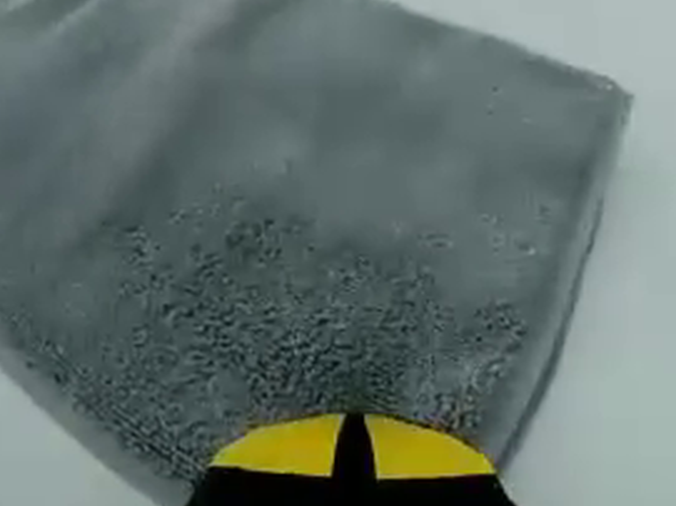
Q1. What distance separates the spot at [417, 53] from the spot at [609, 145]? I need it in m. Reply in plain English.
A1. 0.073 meters or so.

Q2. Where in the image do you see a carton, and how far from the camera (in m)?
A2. I can't tell, because I don't see any carton.

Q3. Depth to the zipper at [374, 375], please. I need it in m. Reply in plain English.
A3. I can't find the zipper in this picture.

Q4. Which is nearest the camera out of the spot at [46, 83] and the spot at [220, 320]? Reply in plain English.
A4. Should be the spot at [220, 320].

